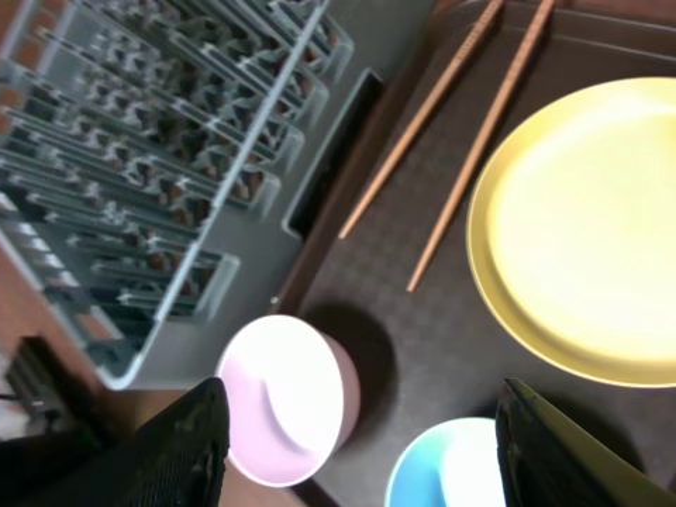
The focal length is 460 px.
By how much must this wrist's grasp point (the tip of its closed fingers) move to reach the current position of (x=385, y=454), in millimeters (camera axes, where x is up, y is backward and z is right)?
(-111, -234, 31)

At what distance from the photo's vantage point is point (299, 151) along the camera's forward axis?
0.36 m

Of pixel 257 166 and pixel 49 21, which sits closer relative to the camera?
pixel 257 166

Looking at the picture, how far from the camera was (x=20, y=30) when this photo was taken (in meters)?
0.59

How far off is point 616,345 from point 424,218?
153 millimetres

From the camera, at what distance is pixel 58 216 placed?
46.9cm

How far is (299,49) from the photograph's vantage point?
12.48 inches

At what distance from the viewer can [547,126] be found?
0.30 m

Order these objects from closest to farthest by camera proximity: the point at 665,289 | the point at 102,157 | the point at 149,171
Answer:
1. the point at 665,289
2. the point at 149,171
3. the point at 102,157

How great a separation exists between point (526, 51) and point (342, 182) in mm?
169

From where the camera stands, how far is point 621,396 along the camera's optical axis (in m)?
0.26

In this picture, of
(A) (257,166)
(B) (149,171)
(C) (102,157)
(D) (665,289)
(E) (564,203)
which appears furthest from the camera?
(C) (102,157)

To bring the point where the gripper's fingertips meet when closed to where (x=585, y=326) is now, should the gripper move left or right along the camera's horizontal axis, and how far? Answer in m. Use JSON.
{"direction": "right", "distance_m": 0.149}

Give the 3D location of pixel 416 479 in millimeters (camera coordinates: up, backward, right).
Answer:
(-143, -286, 50)

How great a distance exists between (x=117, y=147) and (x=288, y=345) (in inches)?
14.14

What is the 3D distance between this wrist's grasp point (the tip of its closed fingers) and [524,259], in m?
0.24

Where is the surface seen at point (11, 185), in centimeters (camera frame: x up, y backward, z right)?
(9.0, -61.1, -42.6)

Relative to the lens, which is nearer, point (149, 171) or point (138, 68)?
point (149, 171)

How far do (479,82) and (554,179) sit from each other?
10.0 centimetres

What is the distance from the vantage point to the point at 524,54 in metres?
0.32

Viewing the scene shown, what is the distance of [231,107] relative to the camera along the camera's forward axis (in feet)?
1.52

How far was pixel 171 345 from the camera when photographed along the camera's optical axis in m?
0.35

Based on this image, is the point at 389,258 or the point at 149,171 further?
the point at 149,171

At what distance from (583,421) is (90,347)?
0.37 metres

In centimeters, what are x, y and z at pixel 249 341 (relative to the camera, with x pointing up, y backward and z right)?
(-6.9, -36.2, -6.8)

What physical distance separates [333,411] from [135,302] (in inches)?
7.40

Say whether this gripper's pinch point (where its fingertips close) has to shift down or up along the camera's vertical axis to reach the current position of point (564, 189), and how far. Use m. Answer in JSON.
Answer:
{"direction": "up", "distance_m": 0.077}
